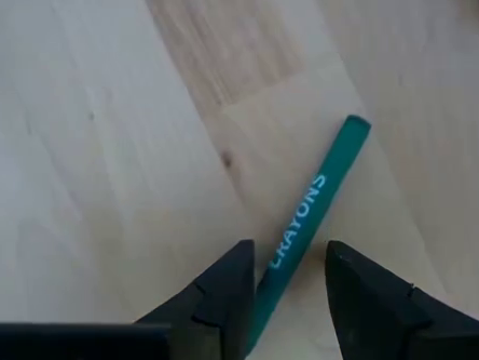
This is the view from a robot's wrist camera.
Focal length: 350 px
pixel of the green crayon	(313, 211)
